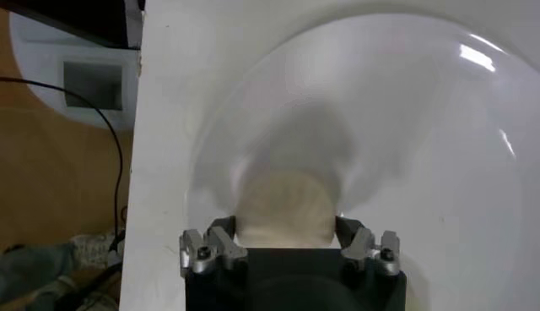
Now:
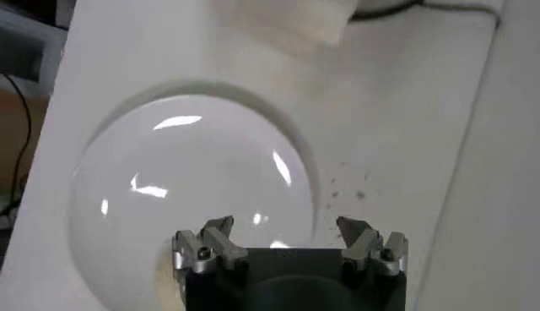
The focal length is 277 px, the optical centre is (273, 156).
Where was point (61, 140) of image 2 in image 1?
[159, 141]
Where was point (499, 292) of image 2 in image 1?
out of view
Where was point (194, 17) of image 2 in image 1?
out of view
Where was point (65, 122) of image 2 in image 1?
[160, 115]
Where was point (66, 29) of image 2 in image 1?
[137, 49]
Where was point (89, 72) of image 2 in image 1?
[179, 35]
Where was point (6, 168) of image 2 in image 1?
[107, 204]
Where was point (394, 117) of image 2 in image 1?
out of view
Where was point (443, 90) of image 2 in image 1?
out of view
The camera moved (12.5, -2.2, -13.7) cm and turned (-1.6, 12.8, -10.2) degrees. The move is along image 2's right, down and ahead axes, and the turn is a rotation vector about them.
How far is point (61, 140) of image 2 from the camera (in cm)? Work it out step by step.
Same point in image 1: (159, 141)
Lens distortion: small
Without the rotation = (159, 141) rotated by (1.6, -12.8, 10.2) degrees = (84, 102)
Shift in y = 102 - 140 = -38 px
Pixels from centre = 102 - 156 = -54 px
Depth = (focal length × move down - pixels from centre × move ahead) / shift = (277 × (-2.2) - (-54) × (-13.7)) / (-38) = (-609.4 - 739.8) / (-38) = -1349.2 / (-38) = 35.5 cm
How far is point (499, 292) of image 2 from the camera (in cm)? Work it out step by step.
Same point in image 1: out of view, so can't triangulate
Estimated depth ≈ 34.4 cm
